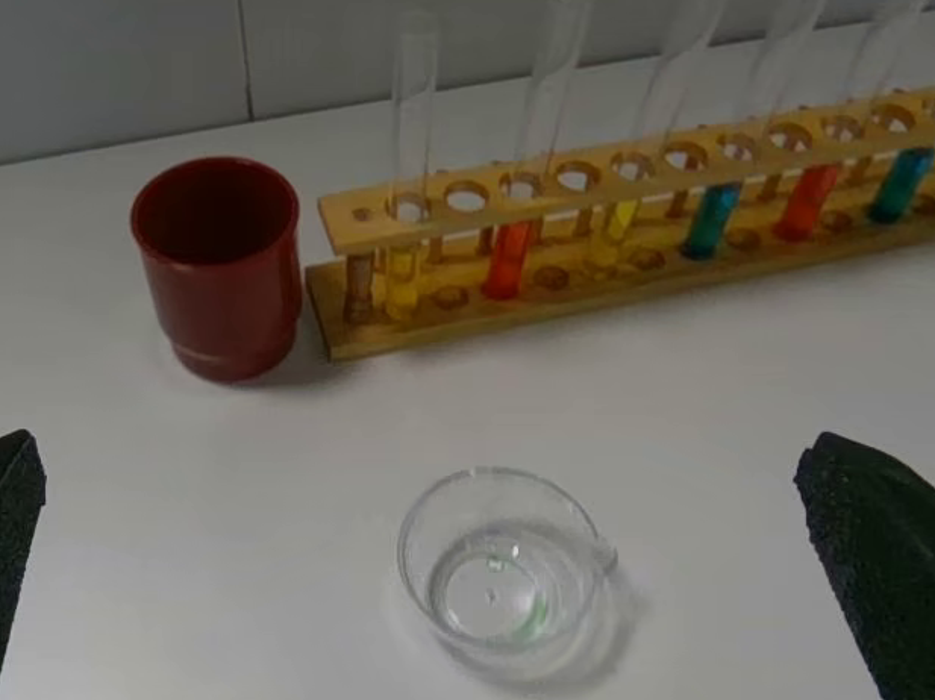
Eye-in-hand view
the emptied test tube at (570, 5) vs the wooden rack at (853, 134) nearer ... the wooden rack
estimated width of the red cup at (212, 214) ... 7 cm
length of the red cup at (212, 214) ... 11 cm
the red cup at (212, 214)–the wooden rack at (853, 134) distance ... 33 cm
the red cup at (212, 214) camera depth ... 51 cm
